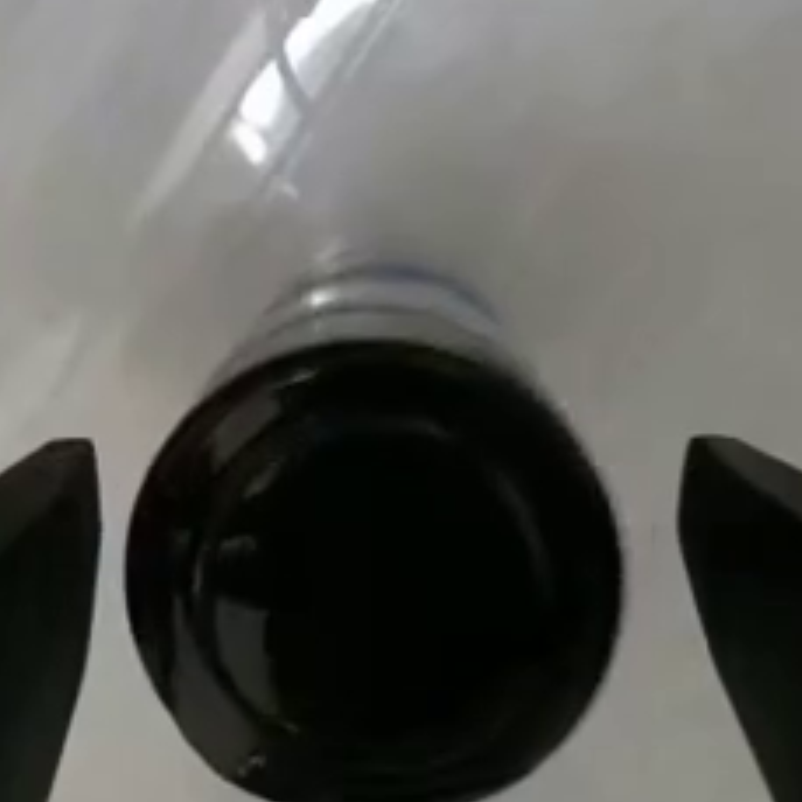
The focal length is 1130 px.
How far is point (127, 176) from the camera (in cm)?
20.4
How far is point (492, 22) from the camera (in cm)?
19.5
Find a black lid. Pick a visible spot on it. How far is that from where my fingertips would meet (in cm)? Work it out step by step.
Where the fingertips would meet: pixel (423, 502), depth ≈ 10.9 cm
Black lid: pixel (369, 576), depth ≈ 9.6 cm
Forward = object depth - fingertip depth = 9.6 - 10.9 = -1.3 cm
Right of the fingertips ≈ -0.6 cm
Down from the fingertips ≈ 0.4 cm
Straight-line distance = sqrt(forward^2 + right^2 + down^2) = sqrt((-1.3)^2 + (-0.6)^2 + 0.4^2) = 1.5 cm
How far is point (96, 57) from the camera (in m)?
0.202
